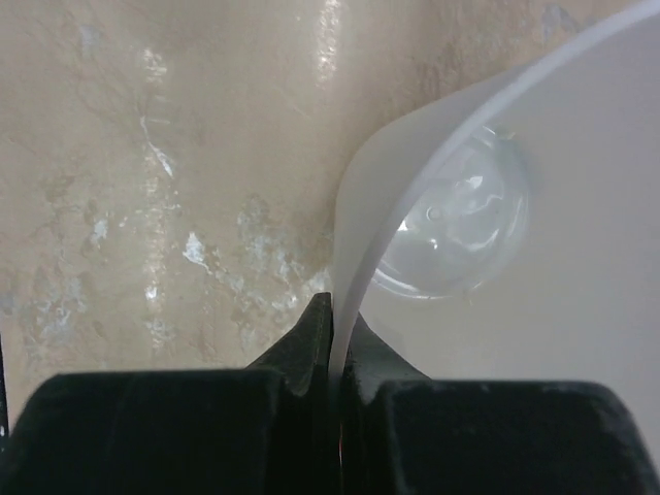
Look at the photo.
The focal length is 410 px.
distance camera to point (290, 347): 0.094 metres.
point (451, 203) camera range: 0.242 metres.
point (451, 203) distance from point (290, 347): 0.175 metres.
point (132, 269) to point (429, 25) straight line: 0.297 metres.
range to point (276, 76): 0.301 metres.
depth to point (132, 269): 0.309 metres.
point (370, 23) distance from viewpoint: 0.305 metres.
